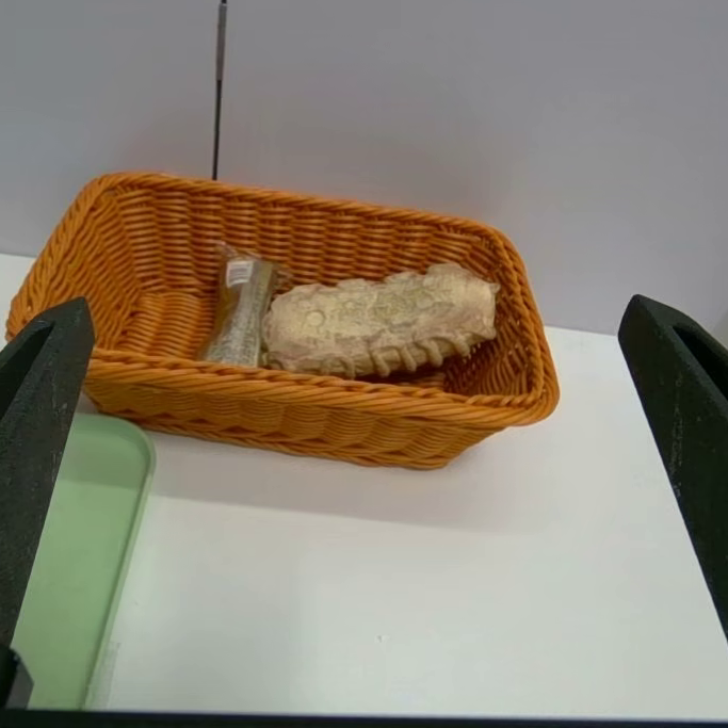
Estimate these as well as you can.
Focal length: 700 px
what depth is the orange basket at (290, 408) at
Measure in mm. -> Close to 374 millimeters.
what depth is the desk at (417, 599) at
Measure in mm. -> Close to 365 millimeters.
